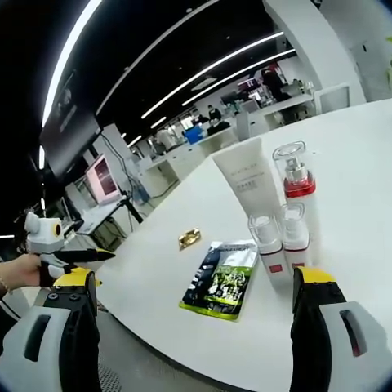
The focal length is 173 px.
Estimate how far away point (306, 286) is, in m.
0.069
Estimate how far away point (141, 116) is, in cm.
490.3
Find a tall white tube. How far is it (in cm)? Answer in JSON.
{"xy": [245, 183], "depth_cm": 19.5}
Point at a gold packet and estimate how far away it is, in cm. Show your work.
Location: (189, 239)
Opposite edges: (179, 243), (200, 232)
Apparent span = √((200 − 179)² + (243 − 232)²) = 24 px
True span ≈ 6.4 cm
Distance from the camera = focal length × true span ÷ apparent span = 173 × 6.4 ÷ 24 = 46.1 cm
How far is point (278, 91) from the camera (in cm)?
296.4
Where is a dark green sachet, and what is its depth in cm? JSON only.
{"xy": [221, 278], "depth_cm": 26.7}
